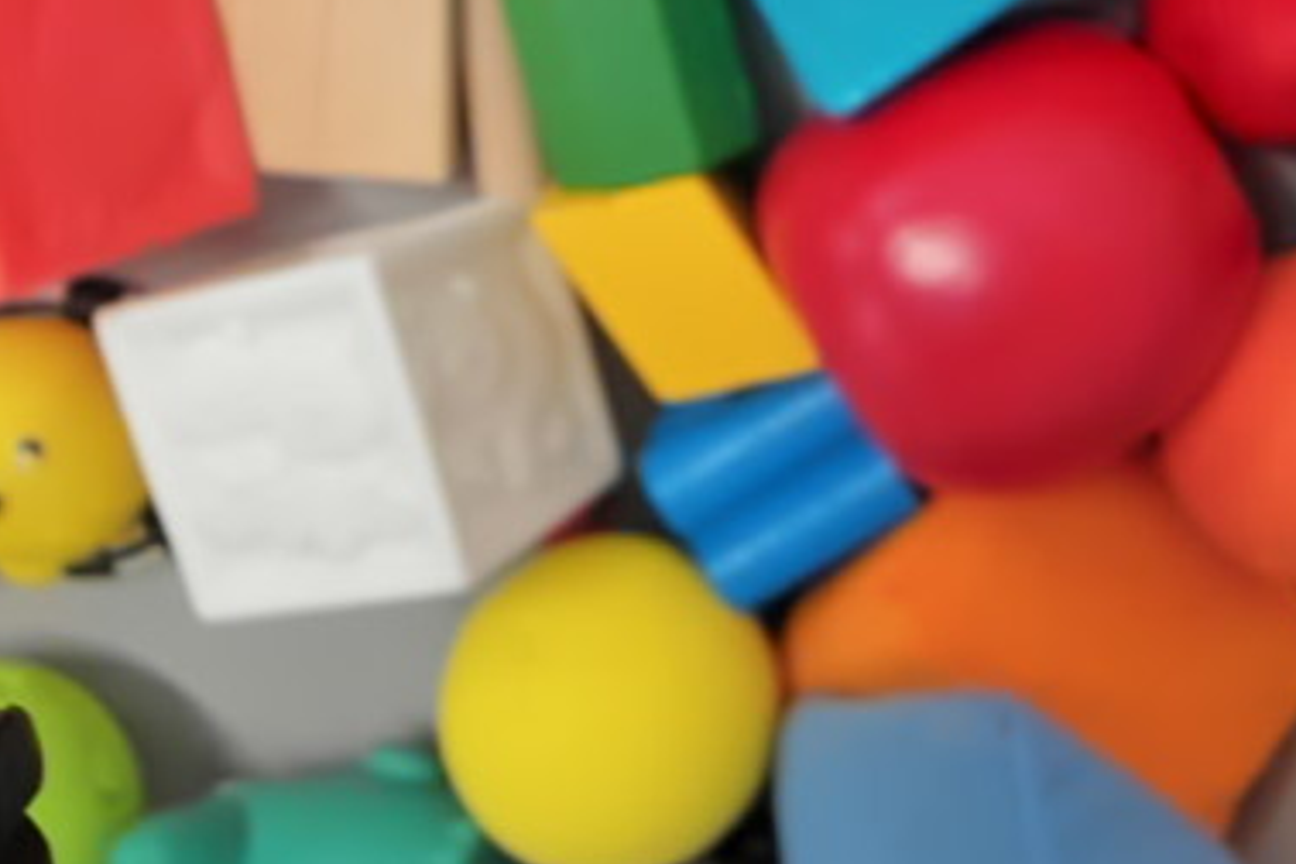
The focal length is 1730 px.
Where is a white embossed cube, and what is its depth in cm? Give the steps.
Pixel: (368, 413)
Edges: (154, 490), (590, 355)
Span in the image = sqrt((590 - 154)^2 + (490 - 355)^2) = 456 px
Physical span: about 7.6 cm
Depth = focal length * physical span / span in the image = 1730 * 7.6 / 456 = 28.8 cm
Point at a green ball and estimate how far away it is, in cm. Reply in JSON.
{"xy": [87, 800], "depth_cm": 32.1}
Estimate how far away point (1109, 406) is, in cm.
27.0
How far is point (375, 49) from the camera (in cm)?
30.1
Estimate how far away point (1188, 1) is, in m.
0.282
